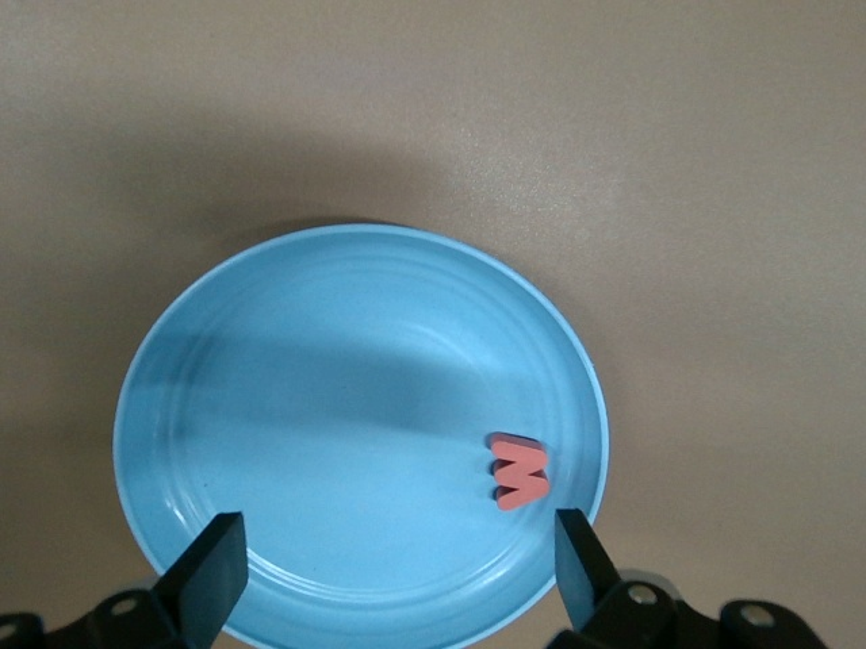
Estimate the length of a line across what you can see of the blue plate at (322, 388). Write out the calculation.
True size ≈ 19.3 cm
Opposite edges: (115, 436), (606, 436)
Size in the image = 606 - 115 = 491 px
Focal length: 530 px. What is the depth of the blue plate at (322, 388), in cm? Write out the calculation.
Distance from the camera = focal length * true size / size in the image = 530 * 19.3 / 491 = 20.8 cm
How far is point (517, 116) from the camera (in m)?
0.206
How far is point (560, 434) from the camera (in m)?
0.231
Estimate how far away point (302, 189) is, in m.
0.207
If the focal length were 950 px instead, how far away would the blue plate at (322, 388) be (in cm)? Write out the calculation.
Distance from the camera = focal length * true size / size in the image = 950 * 19.3 / 491 = 37.3 cm
